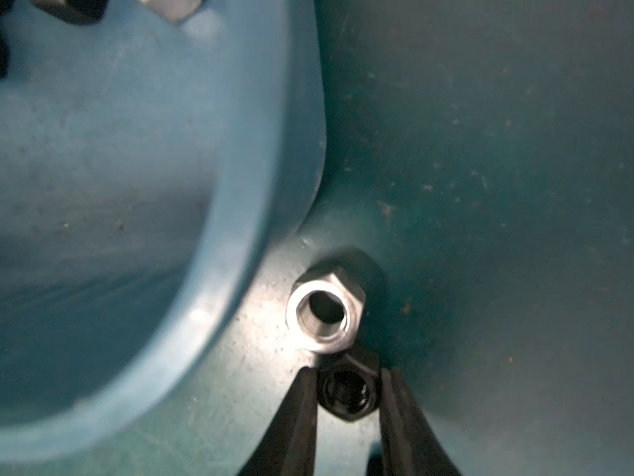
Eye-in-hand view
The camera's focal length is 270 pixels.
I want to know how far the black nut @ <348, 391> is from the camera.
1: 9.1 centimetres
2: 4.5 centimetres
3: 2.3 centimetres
1

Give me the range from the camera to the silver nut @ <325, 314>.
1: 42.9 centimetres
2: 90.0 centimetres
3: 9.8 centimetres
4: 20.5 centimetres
3

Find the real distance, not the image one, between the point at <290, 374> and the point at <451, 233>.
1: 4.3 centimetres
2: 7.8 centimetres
2

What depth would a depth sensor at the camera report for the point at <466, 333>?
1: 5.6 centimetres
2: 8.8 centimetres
2

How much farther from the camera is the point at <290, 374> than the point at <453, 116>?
2.6 centimetres.

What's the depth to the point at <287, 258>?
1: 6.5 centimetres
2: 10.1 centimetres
2

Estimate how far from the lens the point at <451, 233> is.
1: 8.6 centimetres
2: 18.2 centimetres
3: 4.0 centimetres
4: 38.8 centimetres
1

